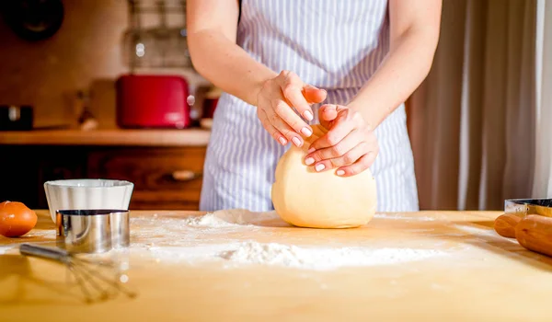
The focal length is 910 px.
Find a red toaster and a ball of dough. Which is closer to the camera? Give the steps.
Red toaster: at (152, 101), depth ≈ 312.3 cm
Ball of dough: at (321, 192), depth ≈ 142.3 cm
Comparison: 142.3 < 312.3
Answer: ball of dough
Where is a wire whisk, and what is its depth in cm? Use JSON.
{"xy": [84, 271], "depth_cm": 108.6}
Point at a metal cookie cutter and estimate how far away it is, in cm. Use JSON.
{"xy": [92, 230], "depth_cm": 117.9}
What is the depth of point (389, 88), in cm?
155.1
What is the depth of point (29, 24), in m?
3.48
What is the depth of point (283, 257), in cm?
114.6
